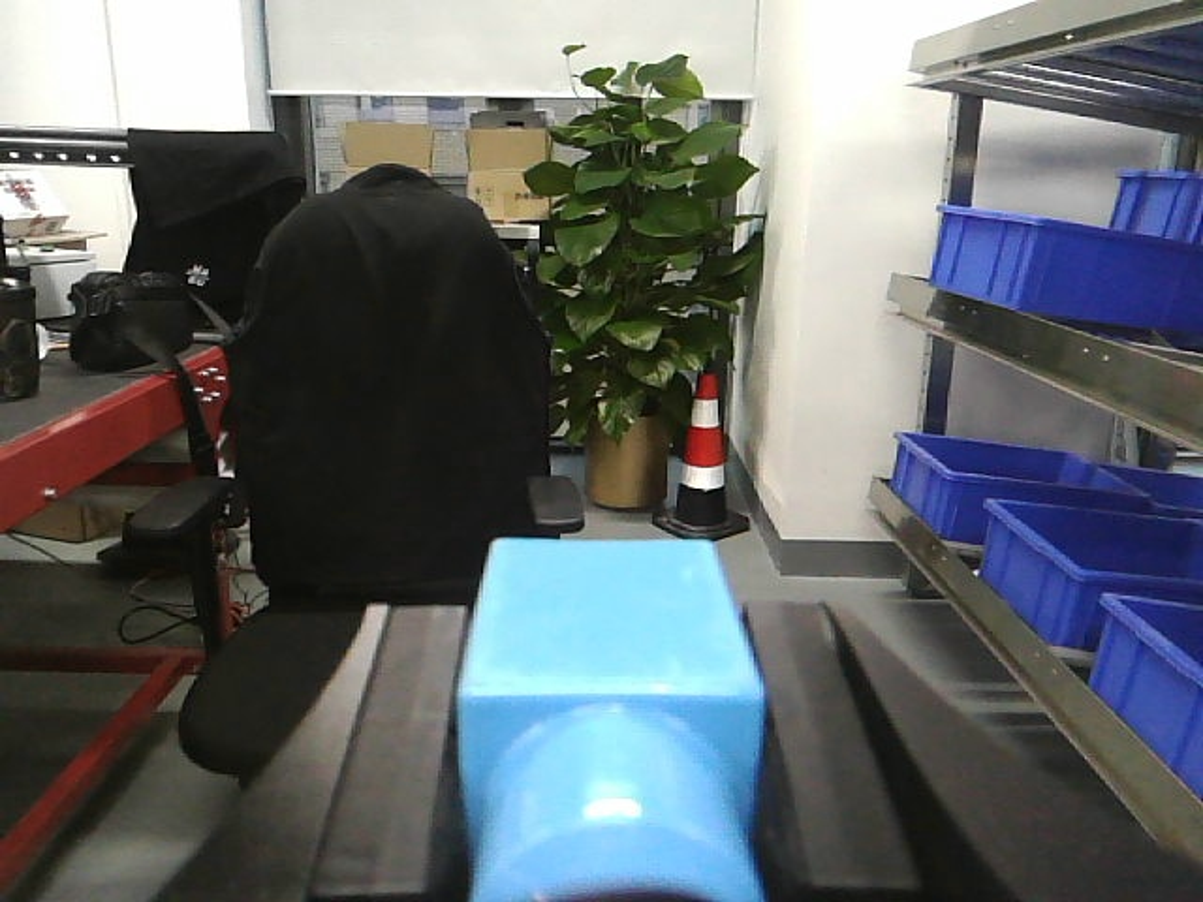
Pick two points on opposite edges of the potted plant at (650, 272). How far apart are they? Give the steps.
Physical size ≈ 127.1 cm
Edges: (629, 63), (669, 454)
Apparent size = √((669 − 629)² + (454 − 63)²) = 393 px
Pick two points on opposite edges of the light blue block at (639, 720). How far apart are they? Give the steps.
Physical size ≈ 2.8 cm
Edges: (457, 720), (765, 720)
Apparent size = 765 − 457 = 308 px
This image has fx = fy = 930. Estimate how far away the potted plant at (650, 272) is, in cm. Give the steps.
Distance = focal length × physical size / apparent size = 930 × 127.1 / 393 = 300.8 cm
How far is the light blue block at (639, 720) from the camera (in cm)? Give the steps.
Distance = focal length × physical size / apparent size = 930 × 2.8 / 308 = 8.5 cm
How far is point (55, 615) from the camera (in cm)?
243.5
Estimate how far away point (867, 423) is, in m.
2.625
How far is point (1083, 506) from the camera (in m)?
2.002
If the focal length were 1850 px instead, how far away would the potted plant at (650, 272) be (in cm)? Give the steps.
Distance = focal length × physical size / apparent size = 1850 × 127.1 / 393 = 598.3 cm
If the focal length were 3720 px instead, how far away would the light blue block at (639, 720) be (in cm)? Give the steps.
Distance = focal length × physical size / apparent size = 3720 × 2.8 / 308 = 33.8 cm
